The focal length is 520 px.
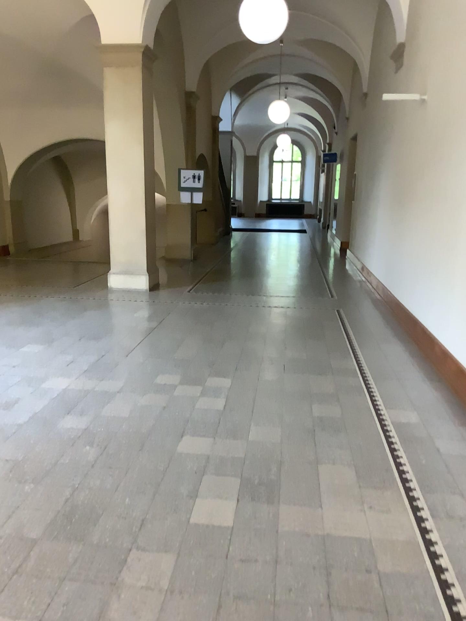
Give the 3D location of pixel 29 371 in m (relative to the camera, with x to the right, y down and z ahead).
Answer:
(-1.64, 0.55, 4.17)

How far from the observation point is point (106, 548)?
7.02 feet

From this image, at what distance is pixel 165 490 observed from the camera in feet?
8.43

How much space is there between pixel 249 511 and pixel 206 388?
155 cm

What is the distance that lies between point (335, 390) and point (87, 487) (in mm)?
2051

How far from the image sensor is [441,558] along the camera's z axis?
2125 mm

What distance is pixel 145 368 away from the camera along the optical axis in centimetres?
427

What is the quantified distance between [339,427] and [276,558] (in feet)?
4.37

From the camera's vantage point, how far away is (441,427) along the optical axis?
3.37m

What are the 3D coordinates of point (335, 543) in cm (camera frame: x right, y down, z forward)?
(44, 103, 221)

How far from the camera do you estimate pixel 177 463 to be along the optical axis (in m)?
2.82

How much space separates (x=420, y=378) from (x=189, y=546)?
2.72 m

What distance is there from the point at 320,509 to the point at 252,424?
0.93 meters

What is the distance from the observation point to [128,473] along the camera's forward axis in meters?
2.71

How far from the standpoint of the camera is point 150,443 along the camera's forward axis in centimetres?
302

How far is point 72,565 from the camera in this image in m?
2.04

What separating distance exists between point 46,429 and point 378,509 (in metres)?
1.99

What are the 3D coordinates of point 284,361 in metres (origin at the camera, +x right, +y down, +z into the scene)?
(0.46, 0.51, 4.57)
